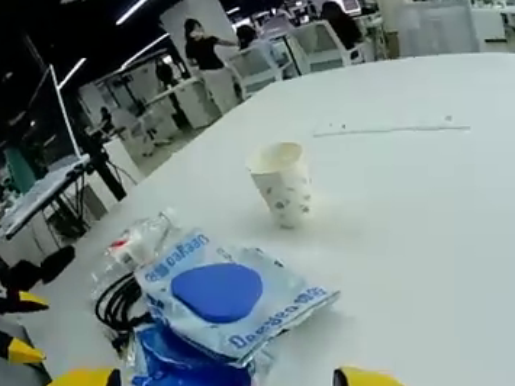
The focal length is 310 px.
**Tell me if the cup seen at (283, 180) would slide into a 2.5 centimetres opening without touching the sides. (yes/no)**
no

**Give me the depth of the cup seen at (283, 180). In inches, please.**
It's roughly 12.0 inches from the lens.

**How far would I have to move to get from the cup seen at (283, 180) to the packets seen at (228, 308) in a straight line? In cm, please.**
It comes to 14.3 centimetres.

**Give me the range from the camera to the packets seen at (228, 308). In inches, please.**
That's 9.6 inches.

